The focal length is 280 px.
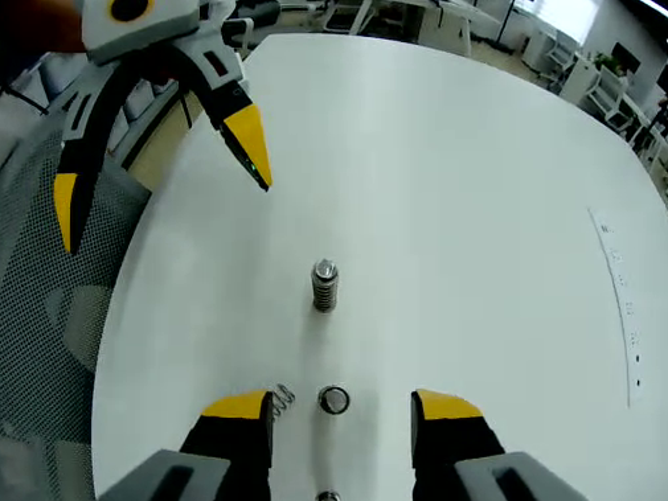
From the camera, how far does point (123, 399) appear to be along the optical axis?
0.157 meters

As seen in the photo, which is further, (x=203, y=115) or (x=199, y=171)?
(x=203, y=115)

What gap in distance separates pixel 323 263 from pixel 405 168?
0.178 m

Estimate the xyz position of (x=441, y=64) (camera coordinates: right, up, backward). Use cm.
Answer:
(22.0, 39.7, -46.0)

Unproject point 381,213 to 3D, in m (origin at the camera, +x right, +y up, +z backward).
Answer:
(0.044, 0.034, -0.253)

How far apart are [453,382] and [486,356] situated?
3.8 centimetres

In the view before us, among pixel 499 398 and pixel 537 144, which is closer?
pixel 499 398

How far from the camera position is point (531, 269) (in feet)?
0.763

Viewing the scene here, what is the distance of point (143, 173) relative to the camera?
1.326m

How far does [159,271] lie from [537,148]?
1.750 feet

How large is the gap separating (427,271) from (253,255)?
14.7 centimetres

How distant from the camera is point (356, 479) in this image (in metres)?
0.145

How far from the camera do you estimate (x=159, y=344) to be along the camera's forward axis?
0.185 meters

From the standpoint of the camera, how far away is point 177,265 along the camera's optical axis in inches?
8.65

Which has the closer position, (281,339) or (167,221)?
(281,339)

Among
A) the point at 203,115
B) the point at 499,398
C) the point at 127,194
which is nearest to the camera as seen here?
the point at 499,398

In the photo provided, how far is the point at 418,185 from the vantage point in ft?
0.896

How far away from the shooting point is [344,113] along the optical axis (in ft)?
1.088

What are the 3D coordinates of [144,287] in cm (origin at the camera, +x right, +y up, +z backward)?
(-17.0, -3.1, -20.7)

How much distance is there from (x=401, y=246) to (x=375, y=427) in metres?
0.149

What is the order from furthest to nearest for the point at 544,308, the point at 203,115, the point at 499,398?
1. the point at 203,115
2. the point at 544,308
3. the point at 499,398

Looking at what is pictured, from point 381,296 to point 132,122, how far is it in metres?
1.985

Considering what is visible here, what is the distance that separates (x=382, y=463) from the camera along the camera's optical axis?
0.497 feet
